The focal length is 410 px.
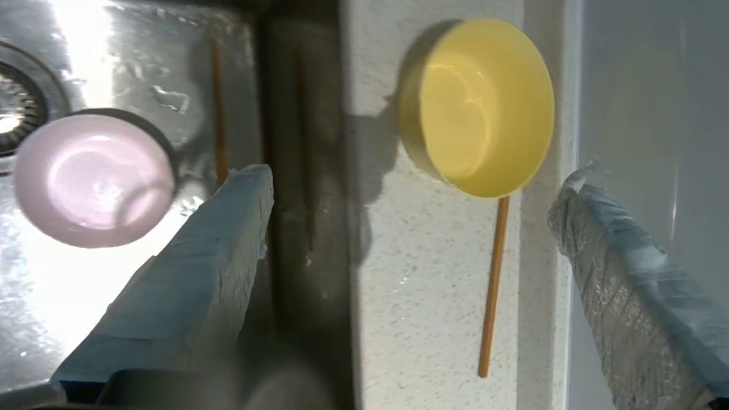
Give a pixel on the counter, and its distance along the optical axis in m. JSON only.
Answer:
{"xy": [414, 312], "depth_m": 0.325}

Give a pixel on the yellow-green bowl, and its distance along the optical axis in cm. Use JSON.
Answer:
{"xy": [485, 107], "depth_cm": 32.9}

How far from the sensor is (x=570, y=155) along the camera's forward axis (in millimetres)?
333

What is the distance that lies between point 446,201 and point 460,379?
0.155 m

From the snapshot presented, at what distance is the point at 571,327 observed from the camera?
34.9 centimetres

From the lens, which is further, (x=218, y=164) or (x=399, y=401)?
(x=218, y=164)

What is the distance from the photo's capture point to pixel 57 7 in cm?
40.0

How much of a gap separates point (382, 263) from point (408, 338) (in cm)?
6.7

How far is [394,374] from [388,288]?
71 millimetres

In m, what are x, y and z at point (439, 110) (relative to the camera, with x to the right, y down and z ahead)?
(0.058, -0.073, 0.318)

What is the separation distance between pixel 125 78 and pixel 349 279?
0.317 m

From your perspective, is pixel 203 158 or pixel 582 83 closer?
pixel 582 83

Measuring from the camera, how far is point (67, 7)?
1.320 feet

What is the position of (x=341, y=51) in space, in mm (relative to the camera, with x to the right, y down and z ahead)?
(-16, -105, 286)

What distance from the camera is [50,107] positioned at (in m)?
0.404

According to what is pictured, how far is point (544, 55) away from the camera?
32.4 centimetres

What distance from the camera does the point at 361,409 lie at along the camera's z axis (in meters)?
0.318

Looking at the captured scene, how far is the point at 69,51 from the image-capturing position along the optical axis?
40.6 centimetres
